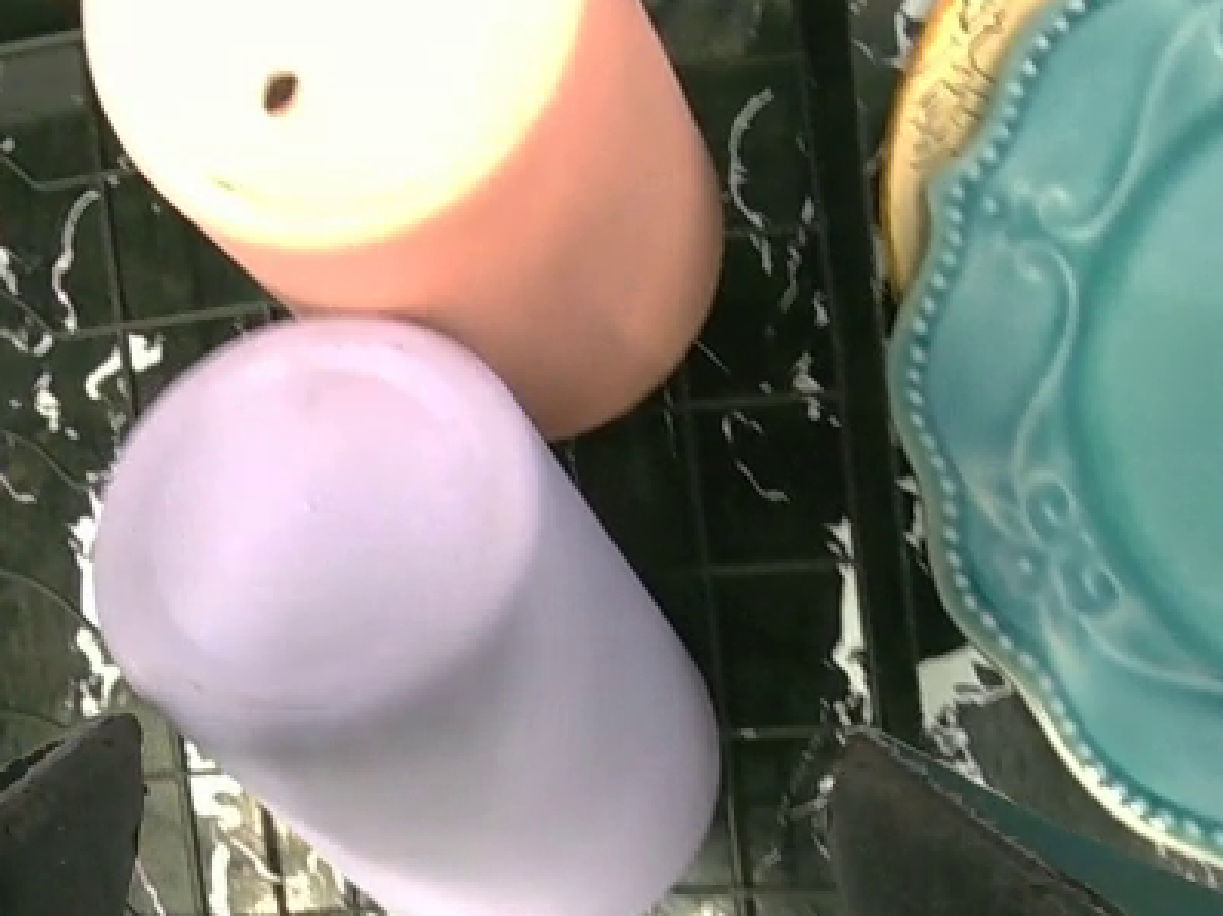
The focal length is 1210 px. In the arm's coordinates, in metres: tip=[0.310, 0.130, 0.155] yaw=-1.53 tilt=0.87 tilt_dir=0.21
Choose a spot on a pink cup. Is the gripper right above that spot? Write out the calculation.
Pink cup: pixel (388, 99)
Spot straight below the gripper: (480, 752)
Error right in the picture ≈ -0.006 m
Error up in the picture ≈ 0.075 m
Picture right, in the arm's axes = (cos(yaw), sin(yaw)) = (cos(-1.53), sin(-1.53)) = (0.041, -0.999)
Picture up, in the arm's axes = (-sin(yaw), cos(yaw)) = (0.999, 0.041)
Move = error right × picture right + error up × picture up = -0.006 × (0.041, -0.999) + 0.075 × (0.999, 0.041) = (0.075, 0.009) m
Target = tip + move = (0.310, 0.130) + (0.075, 0.009) = (0.385, 0.139) m
Distance to move = √(0.075² + 0.009²) = 0.076 m
Lined up (within 0.02 m)? 0.076 ≥ 0.02, so no
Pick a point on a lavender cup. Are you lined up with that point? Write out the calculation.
Lavender cup: pixel (401, 650)
Spot straight below the gripper: (480, 752)
Error right in the picture ≈ -0.006 m
Error up in the picture ≈ 0.013 m
Picture right, in the arm's axes = (cos(yaw), sin(yaw)) = (cos(-1.53), sin(-1.53)) = (0.041, -0.999)
Picture up, in the arm's axes = (-sin(yaw), cos(yaw)) = (0.999, 0.041)
Move = error right × picture right + error up × picture up = -0.006 × (0.041, -0.999) + 0.013 × (0.999, 0.041) = (0.013, 0.007) m
Target = tip + move = (0.310, 0.130) + (0.013, 0.007) = (0.323, 0.137) m
Distance to move = √(0.013² + 0.007²) = 0.015 m
Lined up (within 0.02 m)? 0.015 < 0.02, so yes
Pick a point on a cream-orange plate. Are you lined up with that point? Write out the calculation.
Cream-orange plate: pixel (969, 35)
Spot straight below the gripper: (480, 752)
Error right in the picture ≈ 0.077 m
Error up in the picture ≈ 0.127 m
Picture right, in the arm's axes = (cos(yaw), sin(yaw)) = (cos(-1.53), sin(-1.53)) = (0.041, -0.999)
Picture up, in the arm's axes = (-sin(yaw), cos(yaw)) = (0.999, 0.041)
Move = error right × picture right + error up × picture up = 0.077 × (0.041, -0.999) + 0.127 × (0.999, 0.041) = (0.130, -0.072) m
Target = tip + move = (0.310, 0.130) + (0.130, -0.072) = (0.440, 0.058) m
Distance to move = √(0.130² + (-0.072)²) = 0.149 m
Lined up (within 0.02 m)? 0.149 ≥ 0.02, so no
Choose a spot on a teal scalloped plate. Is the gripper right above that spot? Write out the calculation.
Teal scalloped plate: pixel (1215, 465)
Spot straight below the gripper: (480, 752)
Error right in the picture ≈ 0.123 m
Error up in the picture ≈ 0.042 m
Picture right, in the arm's axes = (cos(yaw), sin(yaw)) = (cos(-1.53), sin(-1.53)) = (0.041, -0.999)
Picture up, in the arm's axes = (-sin(yaw), cos(yaw)) = (0.999, 0.041)
Move = error right × picture right + error up × picture up = 0.123 × (0.041, -0.999) + 0.042 × (0.999, 0.041) = (0.047, -0.121) m
Target = tip + move = (0.310, 0.130) + (0.047, -0.121) = (0.357, 0.009) m
Distance to move = √(0.047² + (-0.121)²) = 0.130 m
Lined up (within 0.02 m)? 0.130 ≥ 0.02, so no
